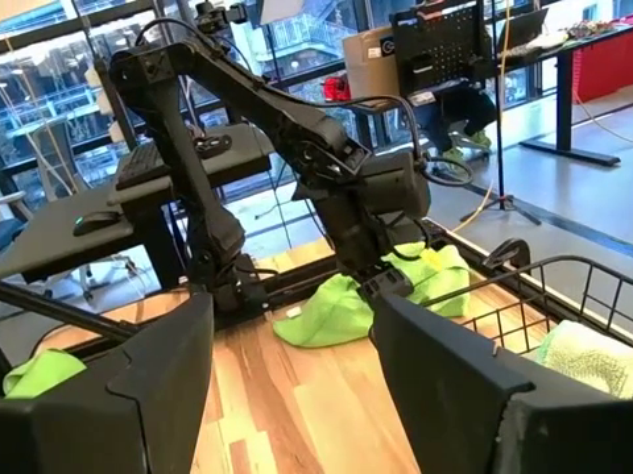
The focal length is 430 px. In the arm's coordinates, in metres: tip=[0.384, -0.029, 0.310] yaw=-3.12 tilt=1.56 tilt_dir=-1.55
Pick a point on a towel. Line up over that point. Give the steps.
Towel: at (628, 373)
Going straight down, the gripper lands: below the picture
Gap right in the picture ≈ 0.187 m
Gap up in the picture ≈ 0.128 m
Picture right, in the arm's axes = (cos(yaw), sin(yaw)) = (cos(-3.12), sin(-3.12)) = (-1.000, -0.022)
Picture up, in the arm's axes = (-sin(yaw), cos(yaw)) = (0.022, -1.000)
Move = gap right · picture right + gap up · picture up = 0.187 · (-1.000, -0.022) + 0.128 · (0.022, -1.000) = (-0.184, -0.132) m
Target = tip + move = (0.384, -0.029) + (-0.184, -0.132) = (0.200, -0.161) m
Length of the move = √((-0.184)² + (-0.132)²) = 0.226 m
Lined up to begin with (within 0.02 m)? 0.226 ≥ 0.02, so no
